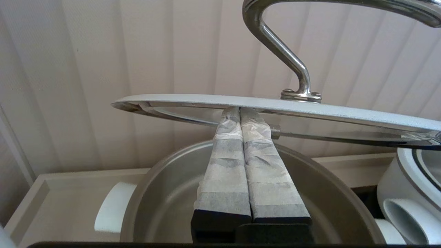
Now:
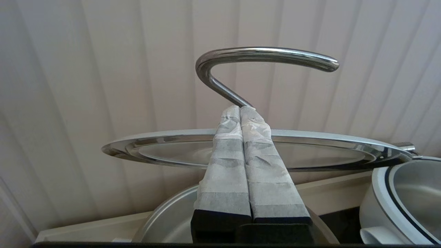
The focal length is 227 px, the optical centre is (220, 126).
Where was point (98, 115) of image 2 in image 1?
[113, 48]
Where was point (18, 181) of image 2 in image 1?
[20, 115]
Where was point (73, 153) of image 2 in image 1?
[81, 91]
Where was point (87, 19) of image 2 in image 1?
out of view
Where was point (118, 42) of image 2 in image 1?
out of view
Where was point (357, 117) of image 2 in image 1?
[385, 90]
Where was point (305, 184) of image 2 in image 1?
[320, 159]
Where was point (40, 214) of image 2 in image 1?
[40, 157]
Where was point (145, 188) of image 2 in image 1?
[153, 142]
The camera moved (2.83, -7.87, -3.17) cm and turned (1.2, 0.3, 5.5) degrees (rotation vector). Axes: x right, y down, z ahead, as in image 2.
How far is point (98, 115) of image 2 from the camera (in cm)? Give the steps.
Match in image 1: (113, 48)
Lens distortion: small
Corrected for the turn = (113, 48) rotated by (-1.2, -0.3, -5.5) degrees = (106, 64)
Disparity in y = 64 - 115 = -51 px
Pixels from centre = 64 - 126 = -62 px
Depth = (focal length * move down - pixels from centre * move ahead) / disparity = (227 * (-7.87) - (-62) * (-3.17)) / (-51) = (-1786.49 - 196.54) / (-51) = -1983.03 / (-51) = 38.9 cm
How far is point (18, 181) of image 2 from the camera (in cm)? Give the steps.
Match in image 1: (20, 115)
Lens distortion: small
Corrected for the turn = (20, 115) rotated by (-1.2, -0.3, -5.5) degrees = (18, 139)
Disparity in y = 139 - 181 = -42 px
Pixels from centre = 139 - 126 = 13 px
Depth = (focal length * move down - pixels from centre * move ahead) / disparity = (227 * (-7.87) - 13 * (-3.17)) / (-42) = (-1786.49 - (-41.21)) / (-42) = -1745.28 / (-42) = 41.6 cm
